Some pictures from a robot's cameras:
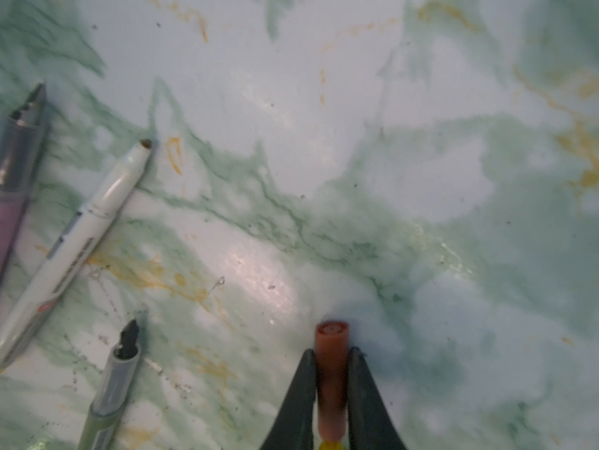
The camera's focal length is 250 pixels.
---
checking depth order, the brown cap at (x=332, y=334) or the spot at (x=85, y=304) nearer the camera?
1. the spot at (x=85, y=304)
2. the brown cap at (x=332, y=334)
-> 2
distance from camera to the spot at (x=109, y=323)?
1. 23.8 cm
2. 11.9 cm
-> 2
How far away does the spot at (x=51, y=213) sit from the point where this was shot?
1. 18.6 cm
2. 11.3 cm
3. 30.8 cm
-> 2
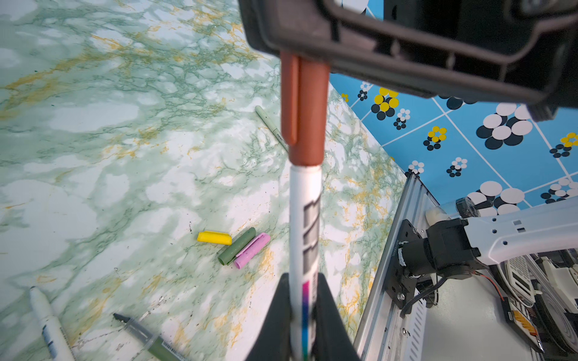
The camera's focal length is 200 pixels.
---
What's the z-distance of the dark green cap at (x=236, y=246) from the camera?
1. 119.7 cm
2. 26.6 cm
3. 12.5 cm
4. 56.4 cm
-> 2
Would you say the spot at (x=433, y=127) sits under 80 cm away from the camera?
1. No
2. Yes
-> 2
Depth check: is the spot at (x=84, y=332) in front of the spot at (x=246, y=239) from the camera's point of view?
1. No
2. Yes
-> 2
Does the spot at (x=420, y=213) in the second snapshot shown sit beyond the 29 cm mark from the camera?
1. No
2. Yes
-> 2
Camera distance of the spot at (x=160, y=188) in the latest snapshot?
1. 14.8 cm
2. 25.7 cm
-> 2
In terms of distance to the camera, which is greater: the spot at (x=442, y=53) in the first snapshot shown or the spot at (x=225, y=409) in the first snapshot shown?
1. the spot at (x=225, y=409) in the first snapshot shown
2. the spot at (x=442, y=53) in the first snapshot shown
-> 1
